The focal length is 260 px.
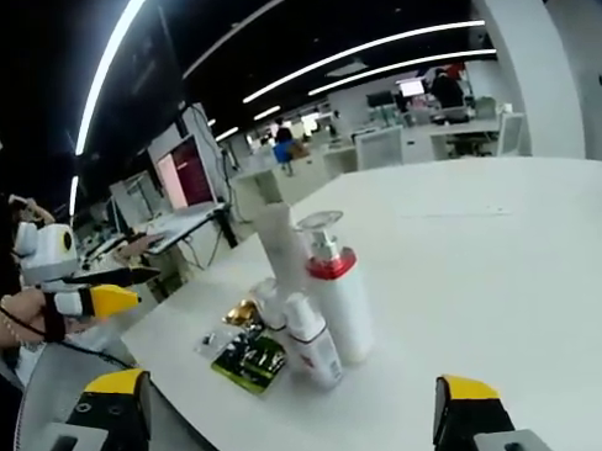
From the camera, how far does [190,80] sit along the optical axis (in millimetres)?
3850

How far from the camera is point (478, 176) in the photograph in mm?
682

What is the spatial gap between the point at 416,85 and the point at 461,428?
19.123 feet

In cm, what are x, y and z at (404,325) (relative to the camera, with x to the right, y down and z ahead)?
(13.0, 12.0, 28.5)

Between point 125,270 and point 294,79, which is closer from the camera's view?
point 125,270

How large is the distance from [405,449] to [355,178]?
42.05 inches

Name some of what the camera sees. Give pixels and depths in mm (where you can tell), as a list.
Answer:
- table [515, 270]
- upright bottles [331, 301]: 225 mm

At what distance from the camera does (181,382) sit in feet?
0.96

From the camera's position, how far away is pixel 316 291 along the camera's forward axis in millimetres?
228

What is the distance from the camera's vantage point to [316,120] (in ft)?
18.02

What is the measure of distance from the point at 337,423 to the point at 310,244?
17.5 centimetres

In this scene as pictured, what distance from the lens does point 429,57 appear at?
416.6 centimetres

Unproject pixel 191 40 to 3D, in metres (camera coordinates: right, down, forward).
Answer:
(-1.384, -2.584, 2.619)

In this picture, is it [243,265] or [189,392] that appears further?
[243,265]

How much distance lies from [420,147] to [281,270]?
246.2 centimetres

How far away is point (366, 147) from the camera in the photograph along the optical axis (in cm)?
188.6

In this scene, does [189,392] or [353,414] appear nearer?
[353,414]

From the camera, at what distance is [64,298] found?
0.16 metres
